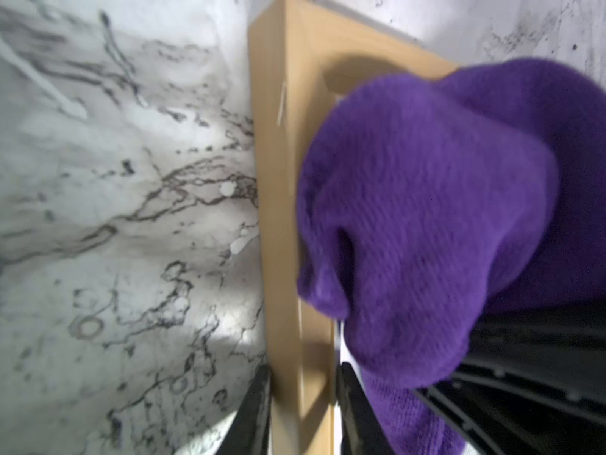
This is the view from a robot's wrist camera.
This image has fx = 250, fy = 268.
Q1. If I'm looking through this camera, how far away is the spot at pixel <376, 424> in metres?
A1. 0.065

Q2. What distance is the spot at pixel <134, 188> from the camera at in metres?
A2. 0.063

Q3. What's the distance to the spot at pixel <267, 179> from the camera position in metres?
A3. 0.077

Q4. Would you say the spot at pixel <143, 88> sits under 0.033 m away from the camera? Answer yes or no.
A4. No

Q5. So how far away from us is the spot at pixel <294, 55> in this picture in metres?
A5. 0.067

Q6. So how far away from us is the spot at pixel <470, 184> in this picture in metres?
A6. 0.056

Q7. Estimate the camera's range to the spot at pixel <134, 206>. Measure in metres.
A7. 0.063

